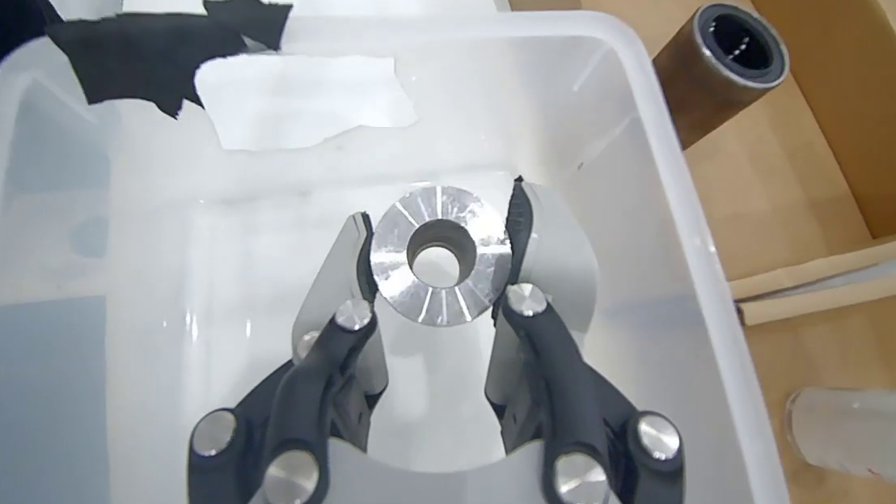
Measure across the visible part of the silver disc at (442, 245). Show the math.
Actual size ≈ 3.9 cm
Opposite edges: (429, 325), (453, 187)
Apparent size = √((453 − 429)² + (325 − 187)²) = 140 px
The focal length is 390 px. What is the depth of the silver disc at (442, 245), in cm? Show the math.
Depth = focal length × actual size / apparent size = 390 × 3.9 / 140 = 10.9 cm
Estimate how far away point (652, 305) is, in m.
0.122
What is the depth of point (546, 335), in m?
0.081
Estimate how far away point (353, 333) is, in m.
0.083
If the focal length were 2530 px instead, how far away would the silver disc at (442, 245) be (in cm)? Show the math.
Depth = focal length × actual size / apparent size = 2530 × 3.9 / 140 = 70.5 cm
